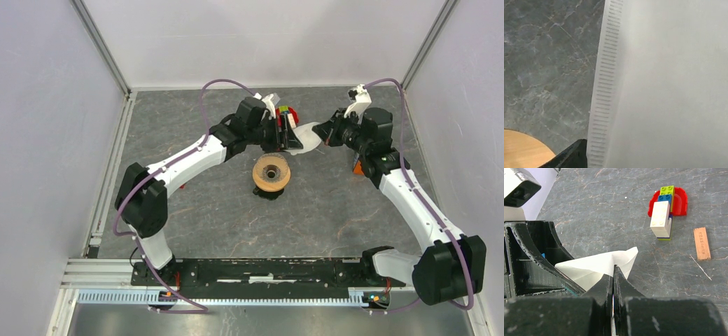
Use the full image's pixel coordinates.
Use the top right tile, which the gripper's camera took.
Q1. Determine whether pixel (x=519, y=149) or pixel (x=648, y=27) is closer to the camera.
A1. pixel (x=648, y=27)

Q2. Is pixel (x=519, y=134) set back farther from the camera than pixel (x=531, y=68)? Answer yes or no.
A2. no

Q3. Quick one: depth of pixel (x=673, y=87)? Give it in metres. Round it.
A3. 0.11 metres

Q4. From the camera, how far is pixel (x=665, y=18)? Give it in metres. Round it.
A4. 0.12 metres

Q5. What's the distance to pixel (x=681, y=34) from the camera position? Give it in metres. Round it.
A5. 0.12 metres

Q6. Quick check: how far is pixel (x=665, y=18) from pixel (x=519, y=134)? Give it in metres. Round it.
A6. 0.13 metres

